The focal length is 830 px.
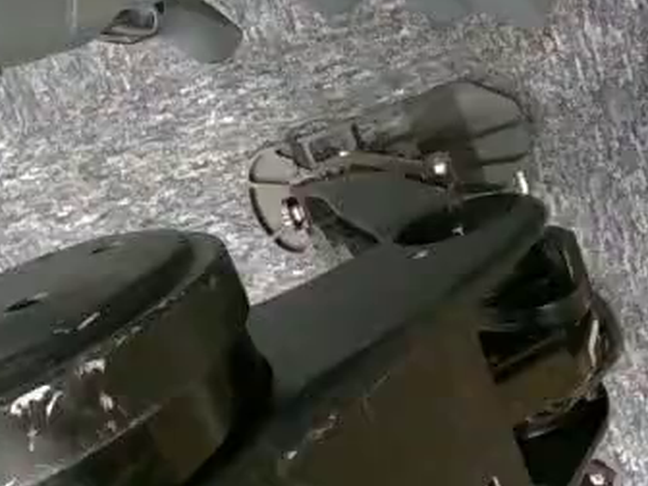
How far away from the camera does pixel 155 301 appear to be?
0.169 metres

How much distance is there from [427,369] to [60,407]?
0.102 metres

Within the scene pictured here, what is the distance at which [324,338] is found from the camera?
0.226 meters

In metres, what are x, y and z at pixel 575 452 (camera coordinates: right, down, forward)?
(0.085, 0.071, 0.280)

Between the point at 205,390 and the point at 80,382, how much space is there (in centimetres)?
3.1

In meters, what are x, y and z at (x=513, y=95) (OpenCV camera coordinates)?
(0.153, -0.119, 0.660)

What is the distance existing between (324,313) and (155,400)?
9.1 cm

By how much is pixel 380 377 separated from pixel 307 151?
52.1cm

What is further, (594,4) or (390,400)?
(594,4)

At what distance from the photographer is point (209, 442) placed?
17.6 cm

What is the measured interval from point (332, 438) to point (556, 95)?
0.525 meters

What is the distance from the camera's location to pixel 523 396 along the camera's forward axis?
0.253 meters

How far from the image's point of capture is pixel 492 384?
242 mm

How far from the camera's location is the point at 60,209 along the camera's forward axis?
2.665 ft

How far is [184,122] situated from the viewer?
746 mm

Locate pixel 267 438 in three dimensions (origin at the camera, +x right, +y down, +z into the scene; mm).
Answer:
(-12, 42, 181)

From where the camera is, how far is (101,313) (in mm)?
165

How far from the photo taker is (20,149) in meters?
0.798

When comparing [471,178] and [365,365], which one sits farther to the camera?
[471,178]

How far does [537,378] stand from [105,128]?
0.600 meters
